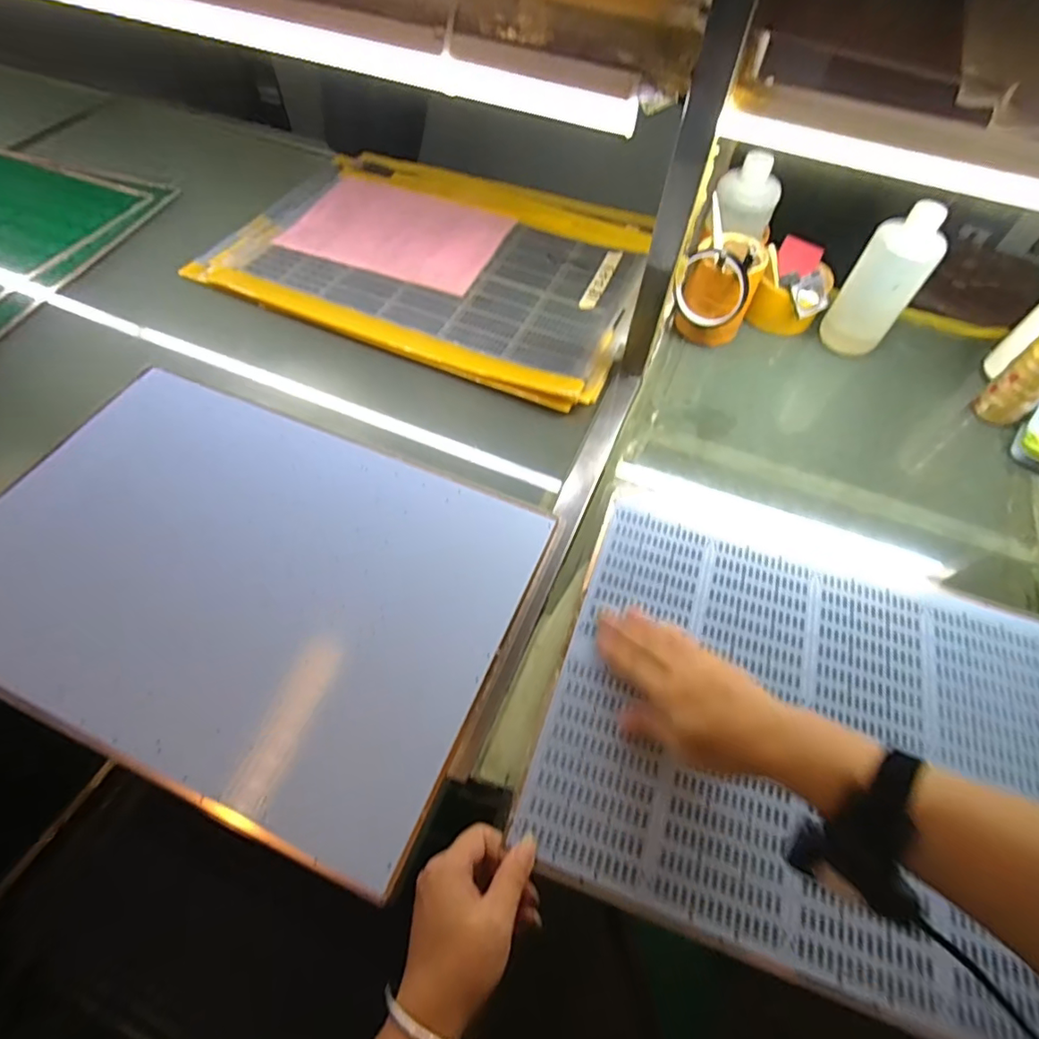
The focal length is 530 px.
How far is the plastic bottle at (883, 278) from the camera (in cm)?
61.9
